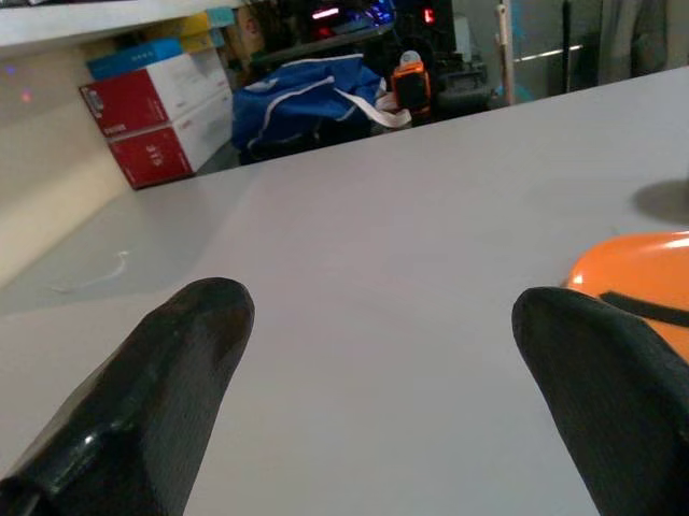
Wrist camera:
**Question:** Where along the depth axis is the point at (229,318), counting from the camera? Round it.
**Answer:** I'd estimate 9cm.

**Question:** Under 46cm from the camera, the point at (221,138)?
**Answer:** No

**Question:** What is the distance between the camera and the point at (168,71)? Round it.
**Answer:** The camera is 82cm from the point at (168,71).

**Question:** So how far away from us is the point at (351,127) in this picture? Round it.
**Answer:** The camera is 84cm from the point at (351,127).

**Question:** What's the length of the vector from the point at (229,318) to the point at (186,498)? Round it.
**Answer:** approx 3cm

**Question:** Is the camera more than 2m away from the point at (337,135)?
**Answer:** No

